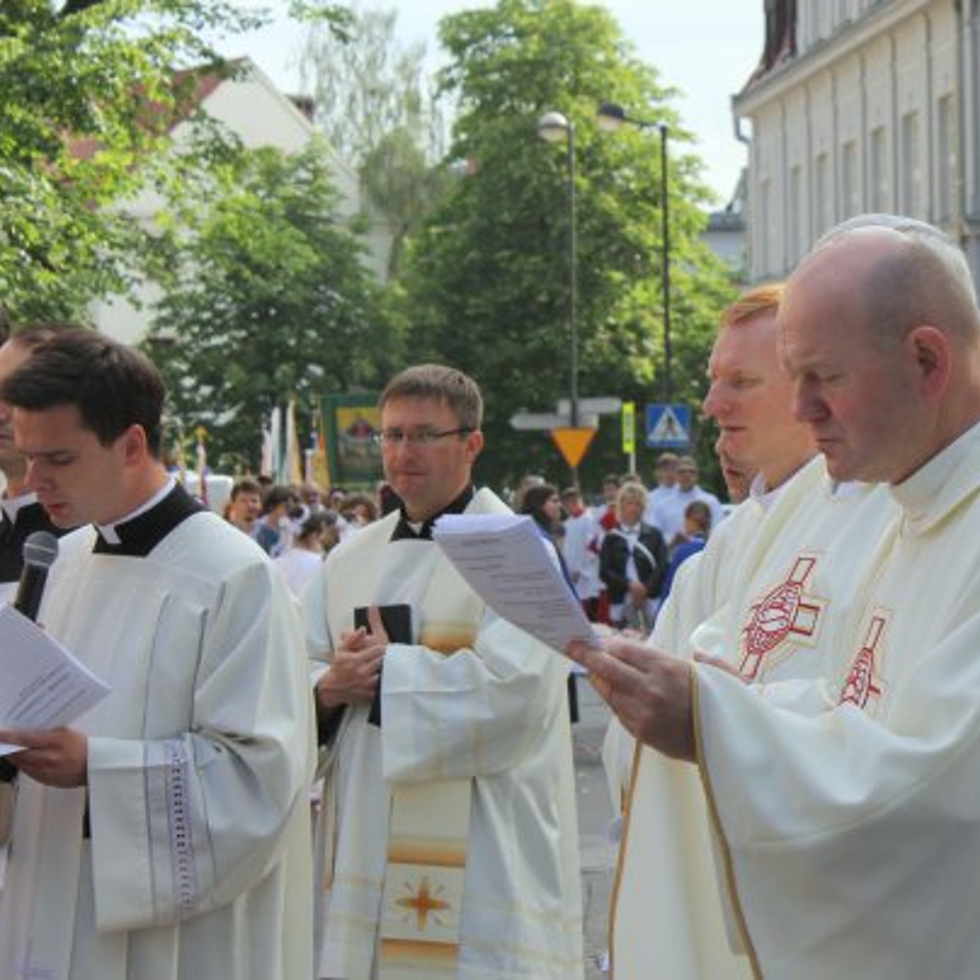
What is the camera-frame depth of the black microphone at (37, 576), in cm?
511.3
